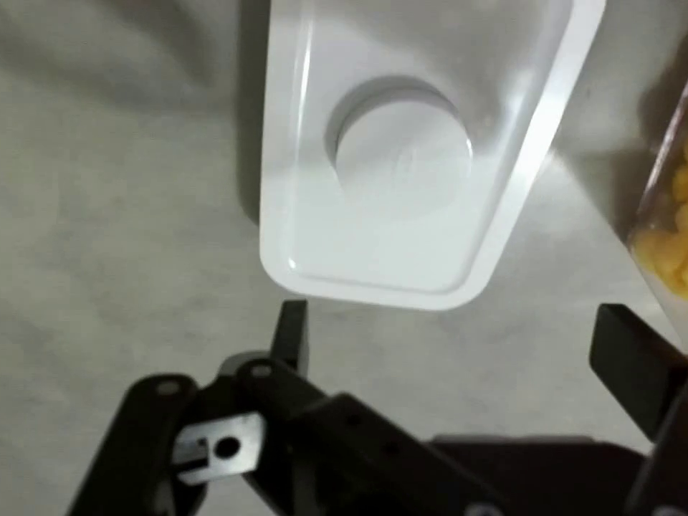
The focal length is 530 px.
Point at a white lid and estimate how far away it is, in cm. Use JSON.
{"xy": [391, 244], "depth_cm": 26.5}
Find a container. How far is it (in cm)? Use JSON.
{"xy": [674, 130], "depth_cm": 22.5}
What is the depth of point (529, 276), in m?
0.28
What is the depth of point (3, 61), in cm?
21.8
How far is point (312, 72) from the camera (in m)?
0.21
